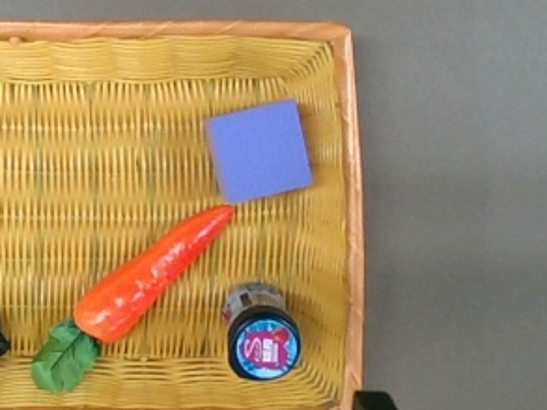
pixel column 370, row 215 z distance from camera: 0.580 metres
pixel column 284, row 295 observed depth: 0.566 metres
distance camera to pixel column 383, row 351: 0.594 metres
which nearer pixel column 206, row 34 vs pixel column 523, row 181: pixel column 206, row 34
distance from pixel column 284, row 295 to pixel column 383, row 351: 0.095 metres
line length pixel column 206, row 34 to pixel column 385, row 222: 0.209 metres
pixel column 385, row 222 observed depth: 0.582 metres
